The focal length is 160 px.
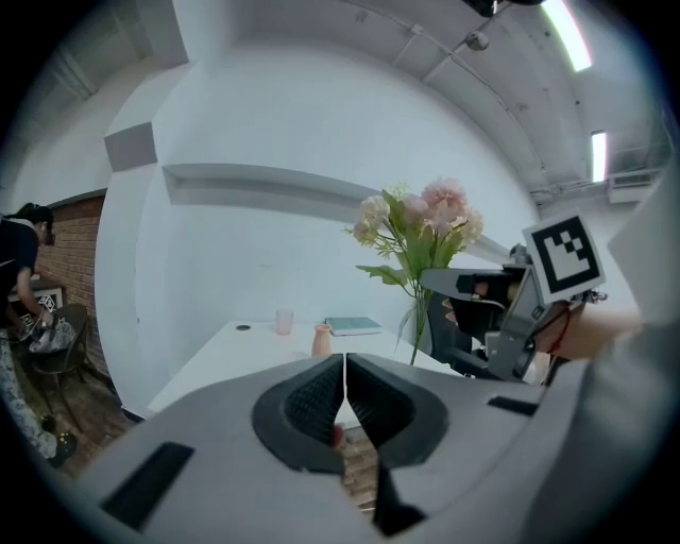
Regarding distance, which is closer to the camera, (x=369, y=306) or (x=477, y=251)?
(x=369, y=306)

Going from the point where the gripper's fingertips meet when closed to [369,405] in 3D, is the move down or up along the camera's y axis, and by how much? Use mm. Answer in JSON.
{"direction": "down", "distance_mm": 24}

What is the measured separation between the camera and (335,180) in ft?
2.334

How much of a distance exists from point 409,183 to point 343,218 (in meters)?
0.449

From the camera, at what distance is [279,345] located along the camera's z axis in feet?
1.792

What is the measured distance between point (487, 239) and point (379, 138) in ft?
4.308

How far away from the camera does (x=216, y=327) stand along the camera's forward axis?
2.246 ft

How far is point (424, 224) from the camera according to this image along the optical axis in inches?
7.18

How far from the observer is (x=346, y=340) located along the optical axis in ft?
2.177

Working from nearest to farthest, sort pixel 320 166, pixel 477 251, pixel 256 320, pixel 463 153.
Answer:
1. pixel 320 166
2. pixel 256 320
3. pixel 463 153
4. pixel 477 251

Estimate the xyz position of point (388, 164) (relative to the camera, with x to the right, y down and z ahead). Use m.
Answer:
(0.263, -0.611, 0.790)

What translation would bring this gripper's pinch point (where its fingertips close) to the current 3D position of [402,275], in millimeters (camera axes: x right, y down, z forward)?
(77, -48, 107)

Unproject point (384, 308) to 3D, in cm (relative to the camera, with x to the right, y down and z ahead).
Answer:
(26.4, 23.2, 97.0)

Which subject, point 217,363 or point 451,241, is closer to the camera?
point 451,241

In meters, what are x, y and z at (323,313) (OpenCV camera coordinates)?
(-0.100, 0.232, 0.856)

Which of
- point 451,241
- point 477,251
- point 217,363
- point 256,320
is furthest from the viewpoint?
point 477,251

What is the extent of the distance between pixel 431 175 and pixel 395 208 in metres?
1.048

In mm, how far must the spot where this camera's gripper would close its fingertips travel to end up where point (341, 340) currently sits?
601

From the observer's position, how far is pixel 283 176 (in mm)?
700

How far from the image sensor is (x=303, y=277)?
823mm

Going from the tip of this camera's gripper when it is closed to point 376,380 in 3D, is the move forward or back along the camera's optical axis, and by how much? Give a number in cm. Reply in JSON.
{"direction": "back", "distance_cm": 3.6}

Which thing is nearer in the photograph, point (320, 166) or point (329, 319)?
point (320, 166)

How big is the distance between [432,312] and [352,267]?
1.975 ft

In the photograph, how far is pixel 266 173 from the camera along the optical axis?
665 millimetres

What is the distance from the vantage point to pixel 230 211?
70.4 cm

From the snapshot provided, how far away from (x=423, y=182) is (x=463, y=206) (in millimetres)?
937

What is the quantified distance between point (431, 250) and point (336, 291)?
2.357ft
